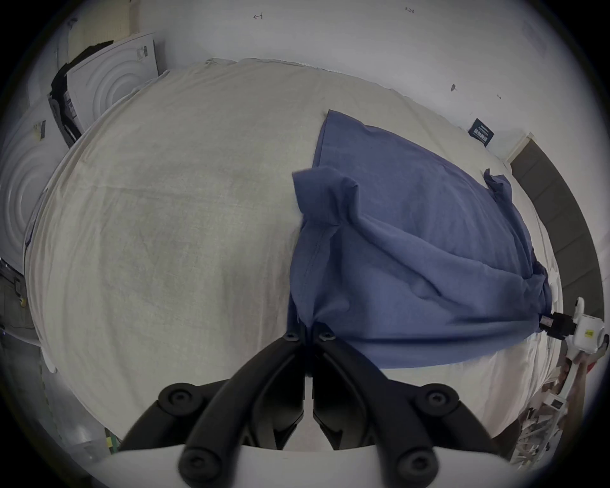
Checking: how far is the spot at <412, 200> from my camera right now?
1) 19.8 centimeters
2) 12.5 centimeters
1
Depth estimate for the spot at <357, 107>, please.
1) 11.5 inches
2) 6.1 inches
1
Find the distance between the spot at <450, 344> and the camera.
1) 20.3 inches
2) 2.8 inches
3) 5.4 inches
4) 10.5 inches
3
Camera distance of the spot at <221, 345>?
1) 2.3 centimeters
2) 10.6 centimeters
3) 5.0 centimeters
2
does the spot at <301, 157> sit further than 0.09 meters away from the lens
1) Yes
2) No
1
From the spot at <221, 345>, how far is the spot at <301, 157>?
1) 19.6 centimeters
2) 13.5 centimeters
1
